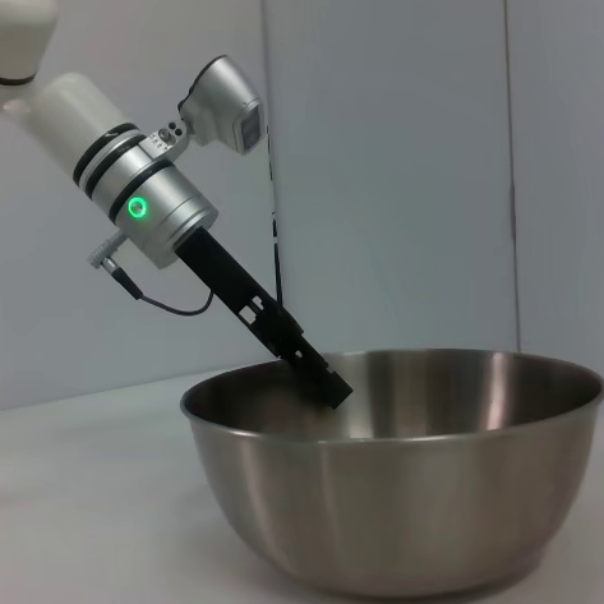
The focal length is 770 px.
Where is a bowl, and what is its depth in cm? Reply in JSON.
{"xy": [401, 503], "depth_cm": 31.8}
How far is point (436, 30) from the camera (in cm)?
76.7
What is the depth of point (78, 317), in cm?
89.4
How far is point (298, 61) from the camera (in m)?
0.95
